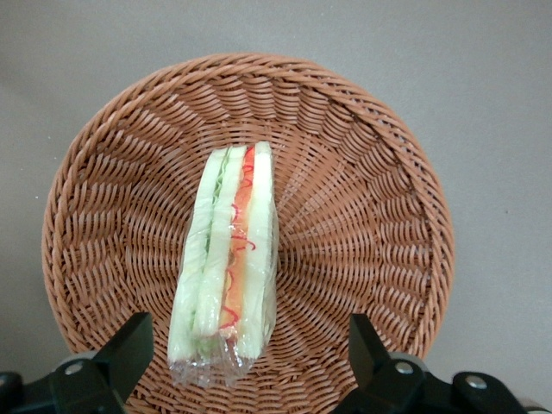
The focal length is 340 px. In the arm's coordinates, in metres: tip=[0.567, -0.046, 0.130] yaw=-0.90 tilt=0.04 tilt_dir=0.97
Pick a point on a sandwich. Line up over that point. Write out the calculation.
Sandwich: at (229, 268)
Where the gripper would land: (255, 309)
Gap right in the image: about -0.014 m
Gap up in the image: about 0.020 m
Image right, in the arm's axes = (cos(yaw), sin(yaw)) = (cos(-0.90), sin(-0.90)) = (0.622, -0.783)
Image up, in the arm's axes = (-sin(yaw), cos(yaw)) = (0.783, 0.622)
Move = gap right * image right + gap up * image up = -0.014 * (0.622, -0.783) + 0.020 * (0.783, 0.622) = (0.007, 0.023) m
Target = tip + move = (0.567, -0.046) + (0.007, 0.023) = (0.574, -0.023) m
Length of the move = sqrt(0.007^2 + 0.023^2) = 0.024 m
Already lined up (within 0.02 m)? 0.024 >= 0.02, so no
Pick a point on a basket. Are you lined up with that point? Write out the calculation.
Basket: at (362, 198)
Where the gripper would land: (255, 309)
Gap right in the image: about 0.081 m
Gap up in the image: about 0.048 m
Image right, in the arm's axes = (cos(yaw), sin(yaw)) = (cos(-0.90), sin(-0.90)) = (0.622, -0.783)
Image up, in the arm's axes = (-sin(yaw), cos(yaw)) = (0.783, 0.622)
Move = gap right * image right + gap up * image up = 0.081 * (0.622, -0.783) + 0.048 * (0.783, 0.622) = (0.088, -0.034) m
Target = tip + move = (0.567, -0.046) + (0.088, -0.034) = (0.655, -0.080) m
Length of the move = sqrt(0.088^2 + (-0.034)^2) = 0.094 m
Lined up (within 0.02 m)? 0.094 >= 0.02, so no
